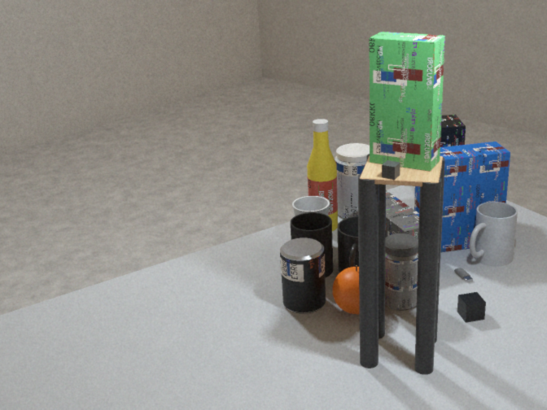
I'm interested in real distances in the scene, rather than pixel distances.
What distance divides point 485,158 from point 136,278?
685mm

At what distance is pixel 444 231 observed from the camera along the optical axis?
4.434ft

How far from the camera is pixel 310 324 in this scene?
3.873 feet

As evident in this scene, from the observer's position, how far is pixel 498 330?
1131 mm

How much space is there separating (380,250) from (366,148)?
1.532ft

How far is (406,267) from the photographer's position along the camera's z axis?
3.797 ft

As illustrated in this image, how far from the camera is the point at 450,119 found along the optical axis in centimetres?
142.5

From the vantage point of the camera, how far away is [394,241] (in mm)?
1174

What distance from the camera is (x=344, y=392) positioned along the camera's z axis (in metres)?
1.021

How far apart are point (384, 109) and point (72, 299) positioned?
2.244ft

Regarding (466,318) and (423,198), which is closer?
(423,198)

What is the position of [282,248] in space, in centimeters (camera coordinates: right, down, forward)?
(1.4, 7.3, 119.4)

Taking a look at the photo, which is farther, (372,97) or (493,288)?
(493,288)

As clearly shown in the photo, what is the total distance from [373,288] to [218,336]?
29.5 cm

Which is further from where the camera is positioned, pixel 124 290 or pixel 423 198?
pixel 124 290

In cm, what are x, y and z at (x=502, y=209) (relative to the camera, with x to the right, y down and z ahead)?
(43.0, 0.8, 133.2)

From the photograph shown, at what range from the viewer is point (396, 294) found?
118.1cm
